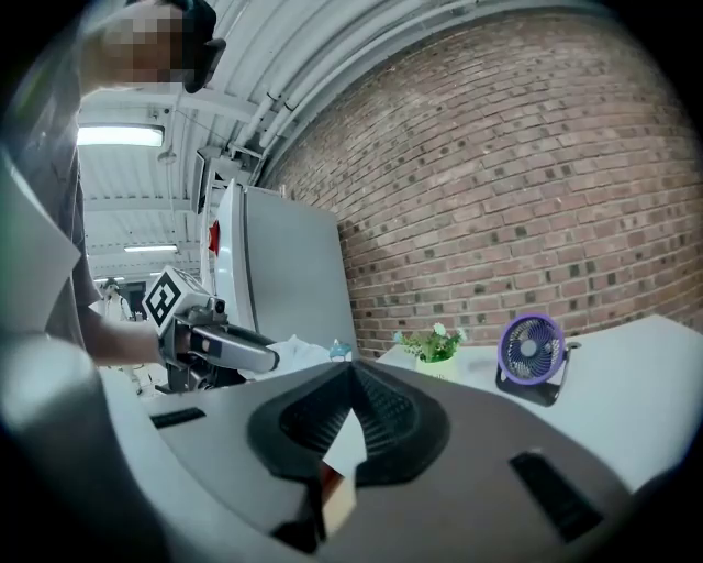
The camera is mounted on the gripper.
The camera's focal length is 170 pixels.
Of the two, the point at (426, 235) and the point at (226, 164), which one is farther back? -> the point at (226, 164)
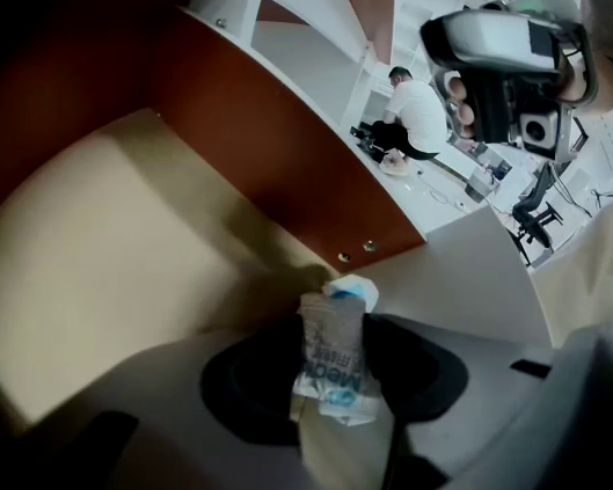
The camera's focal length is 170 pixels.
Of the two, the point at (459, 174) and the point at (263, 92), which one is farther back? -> the point at (459, 174)
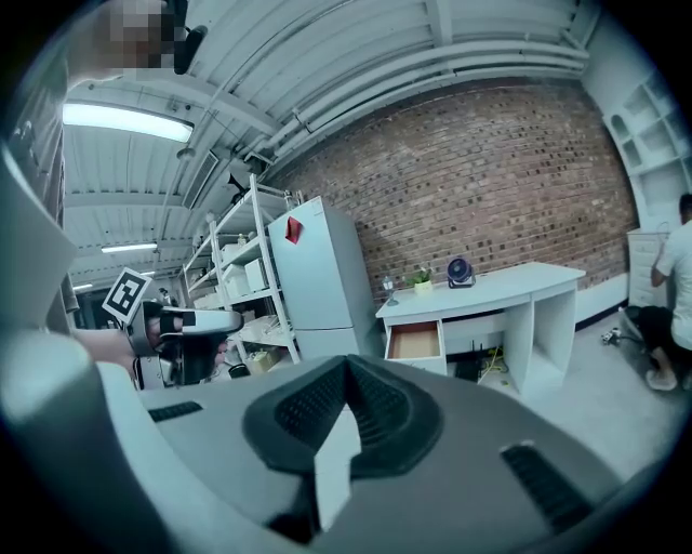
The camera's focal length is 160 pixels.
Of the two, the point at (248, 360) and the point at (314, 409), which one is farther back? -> the point at (248, 360)
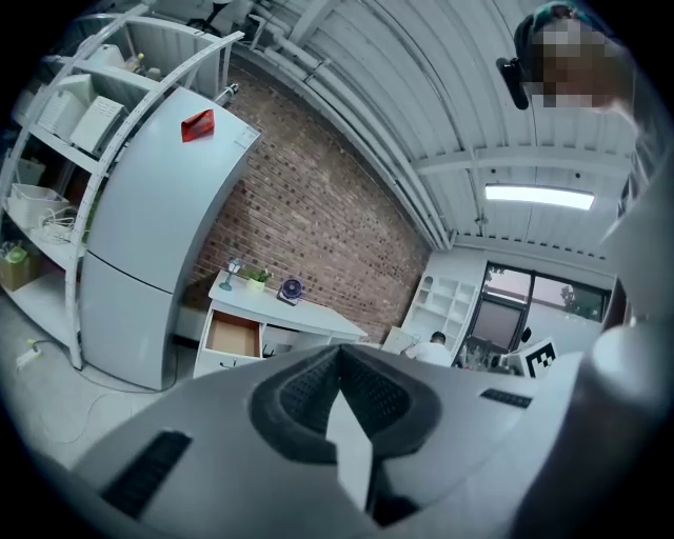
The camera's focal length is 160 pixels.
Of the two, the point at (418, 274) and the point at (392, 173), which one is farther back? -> the point at (418, 274)
